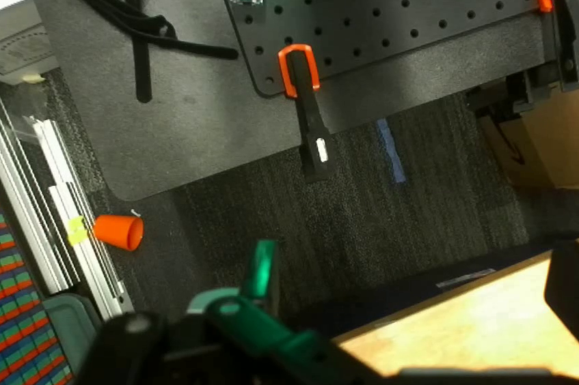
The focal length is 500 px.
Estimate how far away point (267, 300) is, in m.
0.127
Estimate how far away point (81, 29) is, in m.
0.443
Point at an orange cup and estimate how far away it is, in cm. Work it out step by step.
Location: (117, 229)
Endpoints: (96, 221), (142, 237)
Apparent span = √((142 − 96)² + (237 − 221)²) = 49 px
Real span ≈ 10.7 cm
Distance from the camera = focal length × real span / apparent span = 500 × 10.7 / 49 = 109.2 cm
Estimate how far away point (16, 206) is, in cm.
95.2
